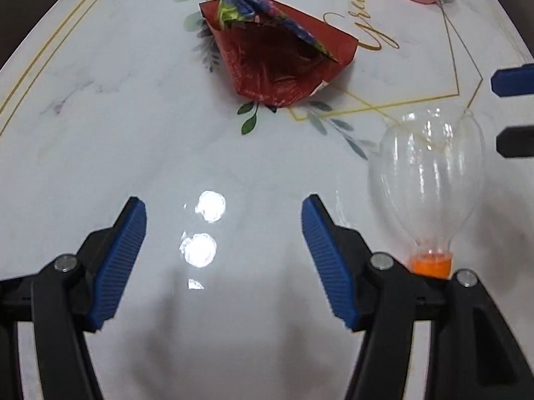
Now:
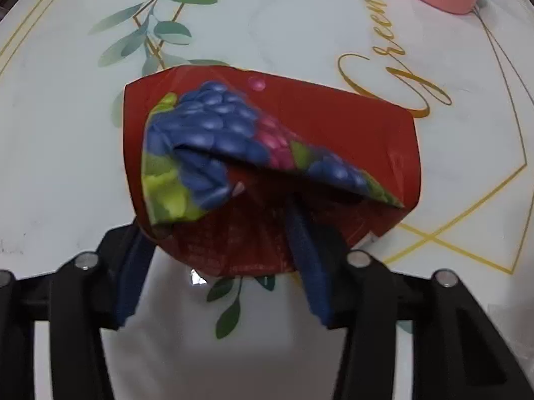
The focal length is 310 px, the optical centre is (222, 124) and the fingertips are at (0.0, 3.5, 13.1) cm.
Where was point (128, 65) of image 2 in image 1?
[194, 2]
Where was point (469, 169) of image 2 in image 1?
[405, 82]
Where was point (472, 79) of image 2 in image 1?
[420, 38]
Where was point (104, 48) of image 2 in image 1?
out of view
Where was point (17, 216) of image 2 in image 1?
[115, 73]
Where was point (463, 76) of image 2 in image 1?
[412, 35]
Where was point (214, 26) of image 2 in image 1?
out of view
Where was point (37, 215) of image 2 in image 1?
[132, 72]
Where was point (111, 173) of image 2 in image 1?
[184, 52]
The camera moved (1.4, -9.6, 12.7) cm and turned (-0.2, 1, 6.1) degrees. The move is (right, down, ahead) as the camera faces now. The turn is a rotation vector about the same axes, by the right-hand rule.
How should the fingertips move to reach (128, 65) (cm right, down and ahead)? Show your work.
Match in image 1: (194, 2)
Lens distortion: too large to triangulate
Depth ≈ 21.8 cm
Right of the camera ≈ -7.0 cm
Down from the camera ≈ -4.3 cm
Offset = (right, down, depth) - fingertips = (-7.0, -4.3, 21.8) - (0.0, 3.5, 13.1) = (-7.0, -7.8, 8.7) cm
Is that point where the fingertips would close? no
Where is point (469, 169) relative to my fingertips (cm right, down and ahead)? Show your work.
Match in image 1: (405, 82)
Lens distortion: too large to triangulate
Depth ≈ 16.1 cm
Right of the camera ≈ 17.0 cm
Down from the camera ≈ 3.1 cm
Offset = (right, down, depth) - fingertips = (17.0, 3.1, 16.1) - (0.0, 3.5, 13.1) = (17.0, -0.4, 3.0) cm
Is that point where the fingertips would close? no
